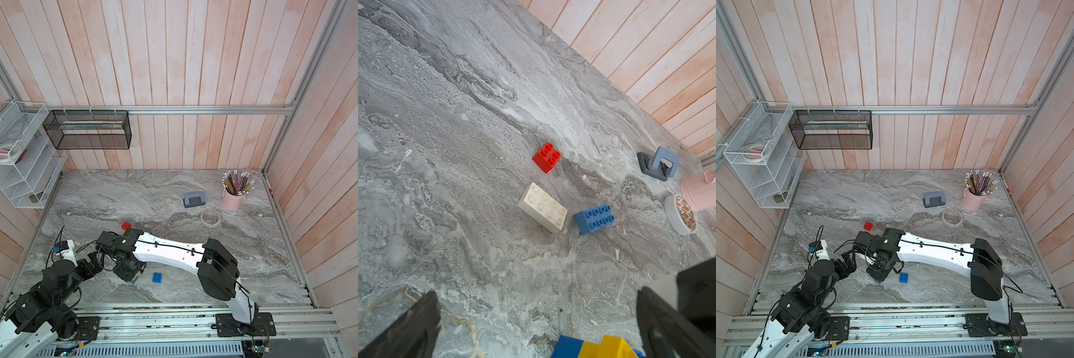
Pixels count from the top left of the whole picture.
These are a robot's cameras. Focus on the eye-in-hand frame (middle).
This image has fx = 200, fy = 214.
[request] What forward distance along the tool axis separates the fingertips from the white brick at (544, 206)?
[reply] 15.7 cm
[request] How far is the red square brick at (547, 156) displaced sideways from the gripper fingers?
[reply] Right: 1.3 cm
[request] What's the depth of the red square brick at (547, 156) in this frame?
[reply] 30.1 cm
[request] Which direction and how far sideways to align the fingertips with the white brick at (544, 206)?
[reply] Right: 0.7 cm
